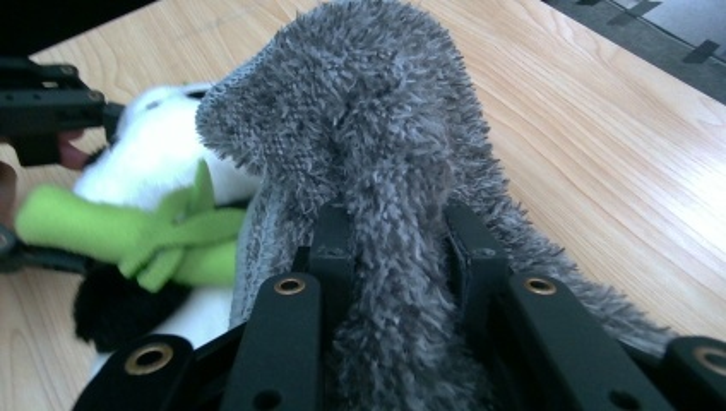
Which sits closer to the camera, pixel 124,107 or pixel 360,295, in this frame?
Pixel 360,295
Estimate the distance that separates pixel 136,161 and pixel 360,295. (in centimeters) Round it. Say it as you would aloud.
Twelve centimetres
Would pixel 531,184 be farther from the viewpoint than pixel 374,185? Return a boolean.
True
